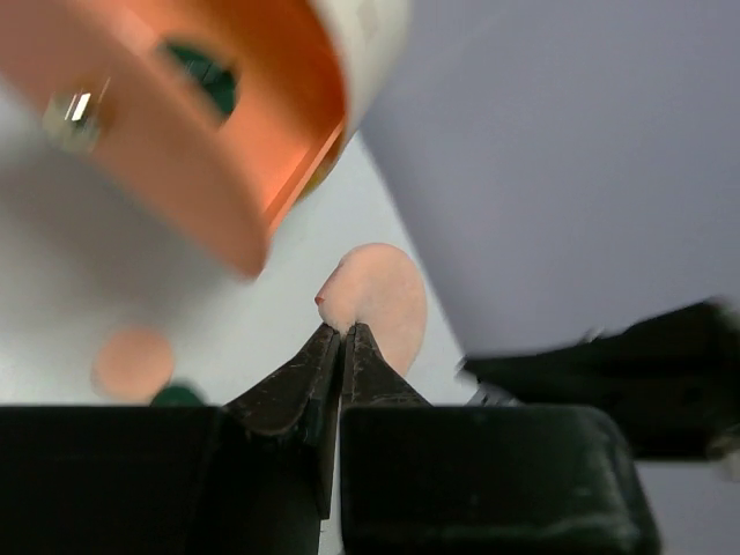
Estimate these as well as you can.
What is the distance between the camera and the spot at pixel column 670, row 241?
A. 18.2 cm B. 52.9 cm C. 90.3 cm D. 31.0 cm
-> B. 52.9 cm
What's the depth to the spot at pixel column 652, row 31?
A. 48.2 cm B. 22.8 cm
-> A. 48.2 cm
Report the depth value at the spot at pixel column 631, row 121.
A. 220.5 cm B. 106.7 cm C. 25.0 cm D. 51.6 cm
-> D. 51.6 cm
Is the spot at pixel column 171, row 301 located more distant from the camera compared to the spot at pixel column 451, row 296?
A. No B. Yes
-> A. No
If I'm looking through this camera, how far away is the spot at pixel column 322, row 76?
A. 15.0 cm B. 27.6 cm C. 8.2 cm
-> B. 27.6 cm
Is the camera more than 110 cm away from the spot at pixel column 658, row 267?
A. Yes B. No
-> B. No
